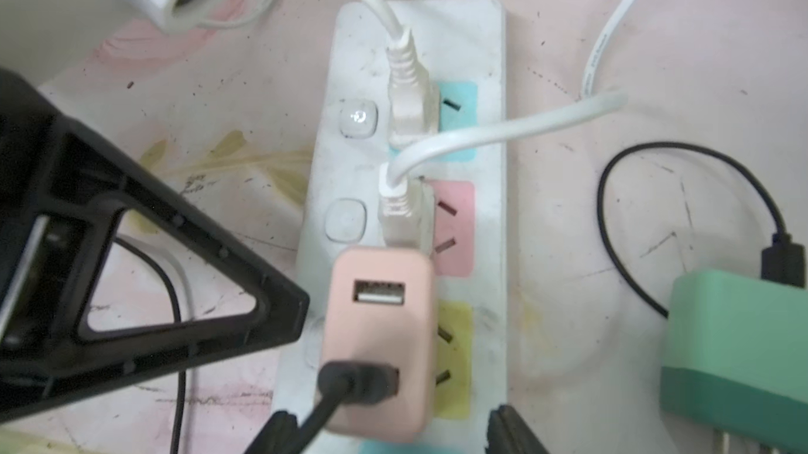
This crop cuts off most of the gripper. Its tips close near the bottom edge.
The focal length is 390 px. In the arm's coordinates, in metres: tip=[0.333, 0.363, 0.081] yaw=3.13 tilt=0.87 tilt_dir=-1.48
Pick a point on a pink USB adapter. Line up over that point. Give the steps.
Pink USB adapter: pixel (379, 341)
Going straight down, the gripper lands at: (390, 433)
Gap right in the image ≈ -0.001 m
Gap up in the image ≈ 0.019 m
Image right, in the arm's axes = (cos(yaw), sin(yaw)) = (cos(3.13), sin(3.13)) = (-1.000, 0.012)
Image up, in the arm's axes = (-sin(yaw), cos(yaw)) = (-0.012, -1.000)
Move = gap right * image right + gap up * image up = -0.001 * (-1.000, 0.012) + 0.019 * (-0.012, -1.000) = (0.001, -0.019) m
New position = tip + move = (0.333, 0.363) + (0.001, -0.019) = (0.334, 0.344) m
Length of the move = sqrt(0.001^2 + (-0.019)^2) = 0.019 m
Lined up before the move (within 0.02 m)? 0.019 < 0.02, so yes
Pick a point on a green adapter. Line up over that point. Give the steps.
Green adapter: pixel (756, 371)
Going straight down, the gripper lands at: (390, 433)
Gap right in the image ≈ 0.107 m
Gap up in the image ≈ 0.015 m
Image right, in the arm's axes = (cos(yaw), sin(yaw)) = (cos(3.13), sin(3.13)) = (-1.000, 0.012)
Image up, in the arm's axes = (-sin(yaw), cos(yaw)) = (-0.012, -1.000)
Move = gap right * image right + gap up * image up = 0.107 * (-1.000, 0.012) + 0.015 * (-0.012, -1.000) = (-0.107, -0.014) m
New position = tip + move = (0.333, 0.363) + (-0.107, -0.014) = (0.226, 0.349) m
Length of the move = sqrt((-0.107)^2 + (-0.014)^2) = 0.108 m
Lined up before the move (within 0.02 m)? 0.108 >= 0.02, so no
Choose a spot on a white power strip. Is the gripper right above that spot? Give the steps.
White power strip: pixel (493, 226)
Going straight down, the gripper lands at: (390, 433)
Gap right in the image ≈ 0.033 m
Gap up in the image ≈ 0.060 m
Image right, in the arm's axes = (cos(yaw), sin(yaw)) = (cos(3.13), sin(3.13)) = (-1.000, 0.012)
Image up, in the arm's axes = (-sin(yaw), cos(yaw)) = (-0.012, -1.000)
Move = gap right * image right + gap up * image up = 0.033 * (-1.000, 0.012) + 0.060 * (-0.012, -1.000) = (-0.034, -0.060) m
New position = tip + move = (0.333, 0.363) + (-0.034, -0.060) = (0.299, 0.303) m
Length of the move = sqrt((-0.034)^2 + (-0.060)^2) = 0.069 m
Lined up (within 0.02 m)? 0.069 >= 0.02, so no
